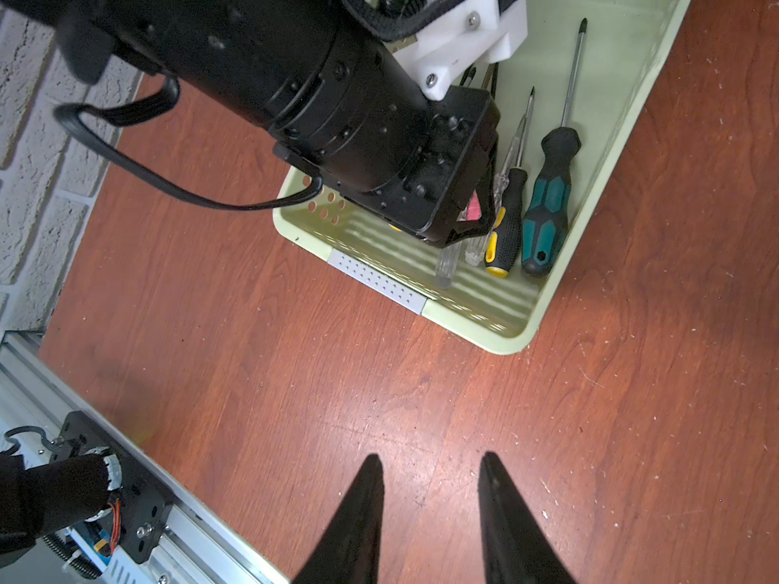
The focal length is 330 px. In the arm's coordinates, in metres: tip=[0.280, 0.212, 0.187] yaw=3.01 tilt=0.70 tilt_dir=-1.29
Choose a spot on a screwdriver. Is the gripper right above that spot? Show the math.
Screwdriver: pixel (545, 220)
Spot straight below the gripper: (502, 389)
Error right in the picture ≈ 0.038 m
Error up in the picture ≈ 0.116 m
Picture right, in the arm's axes = (cos(yaw), sin(yaw)) = (cos(3.01), sin(3.01)) = (-0.991, 0.131)
Picture up, in the arm's axes = (-sin(yaw), cos(yaw)) = (-0.131, -0.991)
Move = error right × picture right + error up × picture up = 0.038 × (-0.991, 0.131) + 0.116 × (-0.131, -0.991) = (-0.053, -0.110) m
Target = tip + move = (0.280, 0.212) + (-0.053, -0.110) = (0.227, 0.102) m
Distance to move = √((-0.053)² + (-0.110)²) = 0.122 m
Lined up (within 0.02 m)? 0.122 ≥ 0.02, so no
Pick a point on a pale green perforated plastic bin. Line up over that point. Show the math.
Pale green perforated plastic bin: pixel (642, 29)
Spot straight below the gripper: (502, 389)
Error right in the picture ≈ 0.121 m
Error up in the picture ≈ 0.264 m
Picture right, in the arm's axes = (cos(yaw), sin(yaw)) = (cos(3.01), sin(3.01)) = (-0.991, 0.131)
Picture up, in the arm's axes = (-sin(yaw), cos(yaw)) = (-0.131, -0.991)
Move = error right × picture right + error up × picture up = 0.121 × (-0.991, 0.131) + 0.264 × (-0.131, -0.991) = (-0.154, -0.246) m
Target = tip + move = (0.280, 0.212) + (-0.154, -0.246) = (0.126, -0.034) m
Distance to move = √((-0.154)² + (-0.246)²) = 0.290 m
Lined up before the move (within 0.02 m)? 0.290 ≥ 0.02, so no
